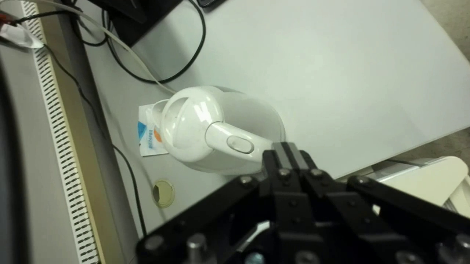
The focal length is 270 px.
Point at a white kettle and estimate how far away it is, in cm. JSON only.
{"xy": [198, 125], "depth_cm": 37.9}
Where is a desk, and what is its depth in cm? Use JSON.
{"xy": [367, 92], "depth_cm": 51.6}
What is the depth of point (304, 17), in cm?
58.2
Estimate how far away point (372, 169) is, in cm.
51.1
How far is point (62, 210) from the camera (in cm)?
58.0
